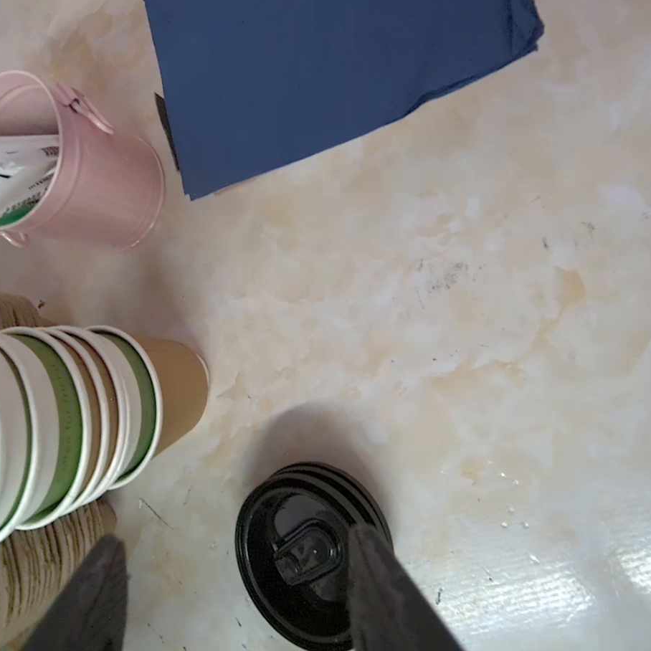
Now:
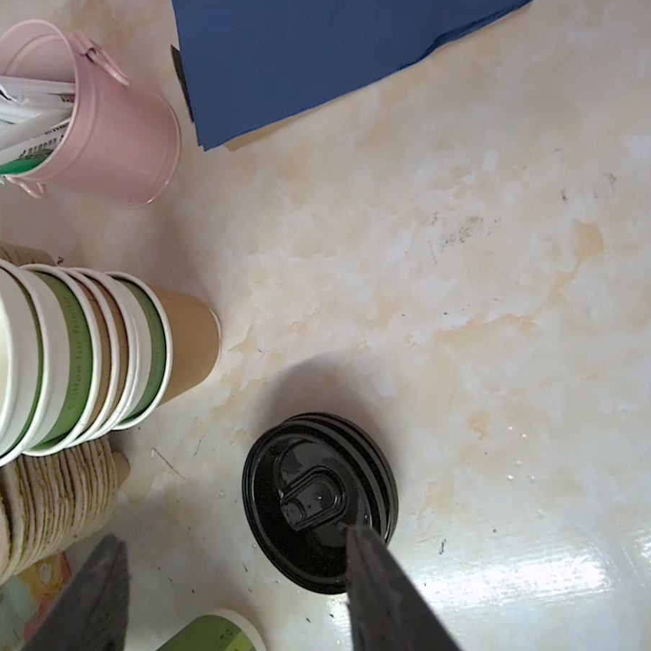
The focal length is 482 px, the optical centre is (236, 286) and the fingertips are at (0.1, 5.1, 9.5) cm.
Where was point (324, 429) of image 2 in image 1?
[316, 482]
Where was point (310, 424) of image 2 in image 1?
[303, 477]
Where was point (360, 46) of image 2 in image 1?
[346, 102]
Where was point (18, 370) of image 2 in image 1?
[7, 448]
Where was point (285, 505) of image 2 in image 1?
[279, 559]
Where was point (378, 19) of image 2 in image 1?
[362, 77]
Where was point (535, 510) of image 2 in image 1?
[529, 558]
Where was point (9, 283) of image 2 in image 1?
out of view
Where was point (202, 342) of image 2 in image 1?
[190, 390]
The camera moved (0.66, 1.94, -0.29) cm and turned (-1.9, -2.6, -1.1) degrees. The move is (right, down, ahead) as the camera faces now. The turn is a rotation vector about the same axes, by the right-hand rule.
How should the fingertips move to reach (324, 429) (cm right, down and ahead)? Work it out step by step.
Match in image 1: (316, 482)
Lens distortion: small, but non-square pixels can throw off triangulation
Depth: about 28.6 cm
Right of the camera: about 5.2 cm
Down from the camera: about 8.0 cm
Offset = (right, down, depth) - fingertips = (5.2, 8.0, 28.6) - (0.1, 5.1, 9.5) = (5.1, 2.9, 19.1) cm
Is that point where the fingertips would close? no
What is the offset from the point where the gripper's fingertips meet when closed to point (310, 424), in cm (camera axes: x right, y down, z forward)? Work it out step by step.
Match in image 1: (303, 477)
Lens distortion: small, but non-square pixels can throw off triangulation
Depth: about 29.0 cm
Right of the camera: about 4.5 cm
Down from the camera: about 7.8 cm
Offset = (right, down, depth) - fingertips = (4.5, 7.8, 29.0) - (0.1, 5.1, 9.5) = (4.4, 2.7, 19.5) cm
Is that point where the fingertips would close? no
